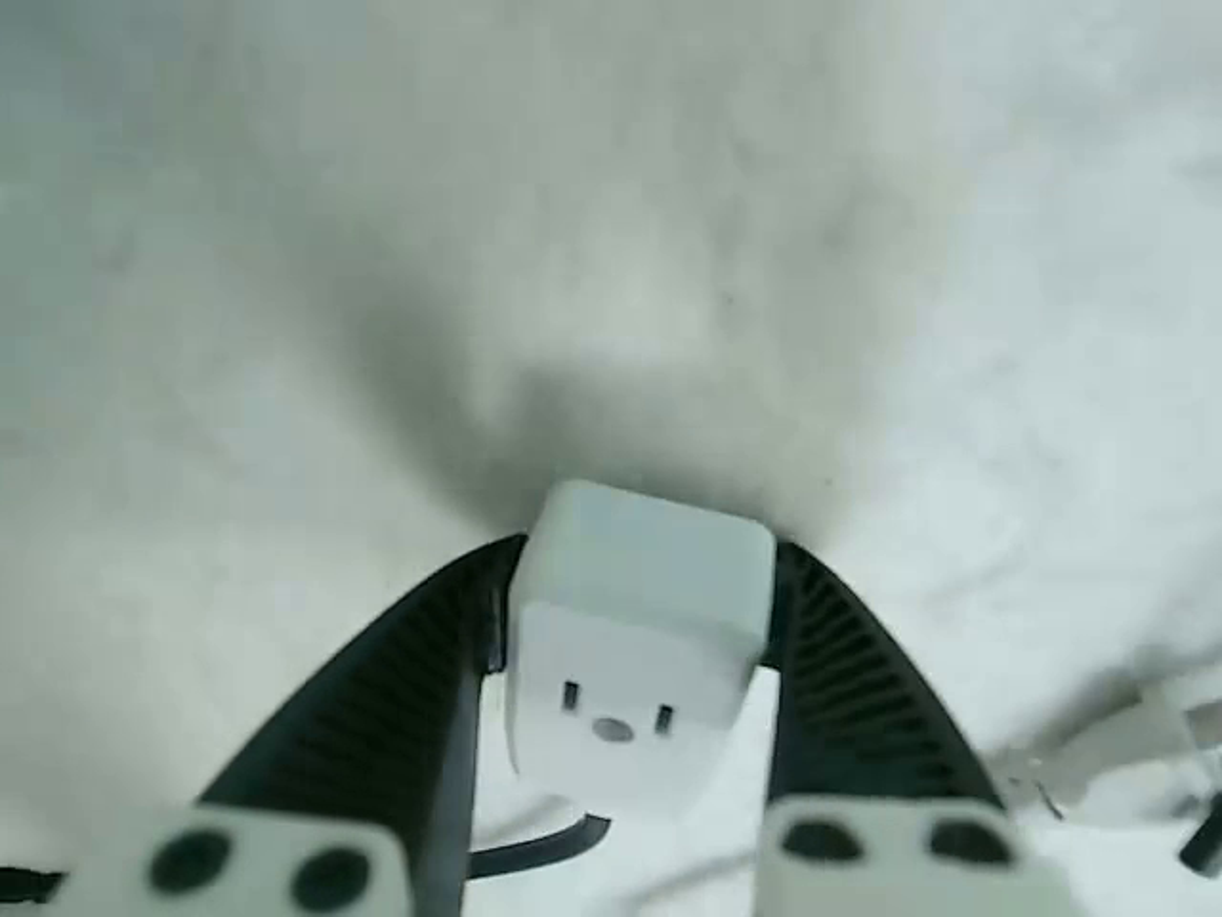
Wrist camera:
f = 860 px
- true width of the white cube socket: 32 millimetres
